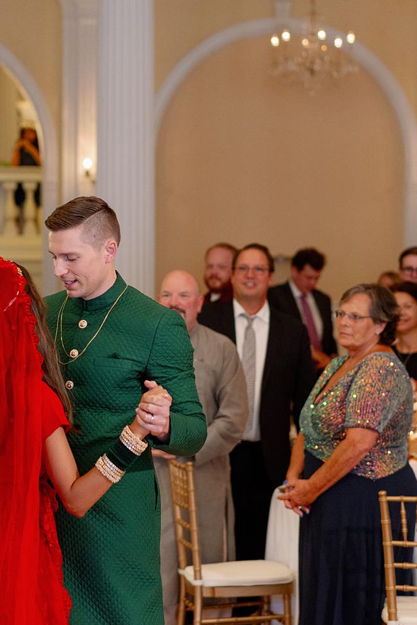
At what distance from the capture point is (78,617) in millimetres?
3806

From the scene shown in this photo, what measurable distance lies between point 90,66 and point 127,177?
3489 millimetres

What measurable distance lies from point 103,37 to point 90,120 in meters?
3.12

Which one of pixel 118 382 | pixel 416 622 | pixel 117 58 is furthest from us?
pixel 117 58

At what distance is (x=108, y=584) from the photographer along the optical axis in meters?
3.80

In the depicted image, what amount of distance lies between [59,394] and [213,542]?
296cm

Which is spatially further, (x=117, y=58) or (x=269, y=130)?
(x=269, y=130)

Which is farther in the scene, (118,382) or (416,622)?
(416,622)

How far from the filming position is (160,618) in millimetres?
3885

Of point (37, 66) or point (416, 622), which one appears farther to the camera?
point (37, 66)

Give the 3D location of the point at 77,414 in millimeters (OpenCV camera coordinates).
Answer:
(-350, 275, 3873)

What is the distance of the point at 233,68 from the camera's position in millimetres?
13567

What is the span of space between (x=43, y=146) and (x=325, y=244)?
110 inches

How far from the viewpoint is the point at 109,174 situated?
9.72 m

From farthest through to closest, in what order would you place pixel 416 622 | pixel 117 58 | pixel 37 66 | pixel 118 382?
pixel 37 66, pixel 117 58, pixel 416 622, pixel 118 382

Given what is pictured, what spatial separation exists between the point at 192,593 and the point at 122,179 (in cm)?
400

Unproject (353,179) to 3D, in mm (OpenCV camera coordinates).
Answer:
(1380, -1261, 13735)

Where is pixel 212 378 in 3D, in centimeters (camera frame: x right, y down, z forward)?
(2, 29, 643)

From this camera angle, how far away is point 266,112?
13630 mm

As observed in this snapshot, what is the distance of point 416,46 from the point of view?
13.6 meters

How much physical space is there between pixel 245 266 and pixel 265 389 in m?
0.62

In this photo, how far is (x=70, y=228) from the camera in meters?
3.76

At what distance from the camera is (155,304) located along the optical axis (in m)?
3.93
